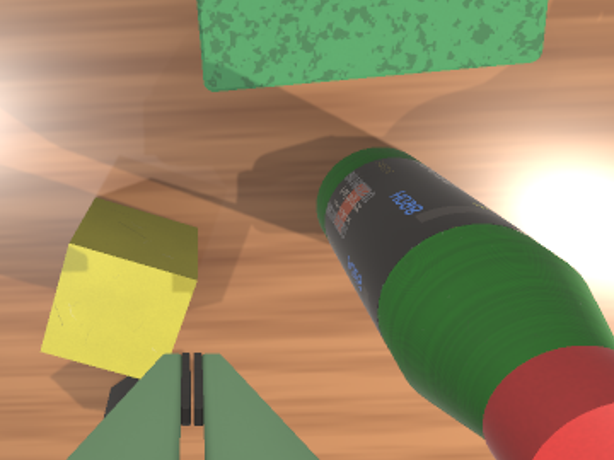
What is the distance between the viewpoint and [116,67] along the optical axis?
16.9 centimetres

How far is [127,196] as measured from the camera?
0.19m

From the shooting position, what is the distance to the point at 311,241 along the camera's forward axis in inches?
8.31

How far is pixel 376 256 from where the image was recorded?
0.14 m

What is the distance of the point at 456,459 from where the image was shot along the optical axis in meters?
0.27

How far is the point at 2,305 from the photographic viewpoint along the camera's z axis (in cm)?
19.7
